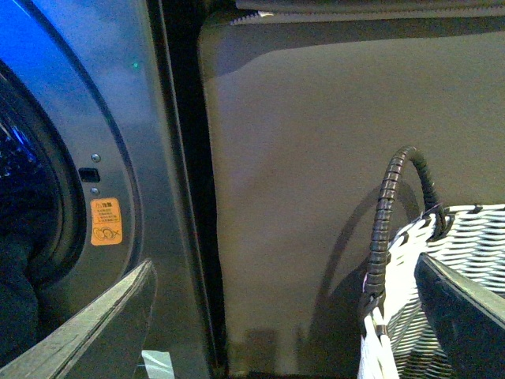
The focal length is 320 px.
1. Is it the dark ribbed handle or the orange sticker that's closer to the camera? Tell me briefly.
The dark ribbed handle is in front.
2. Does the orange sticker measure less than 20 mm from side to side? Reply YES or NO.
NO
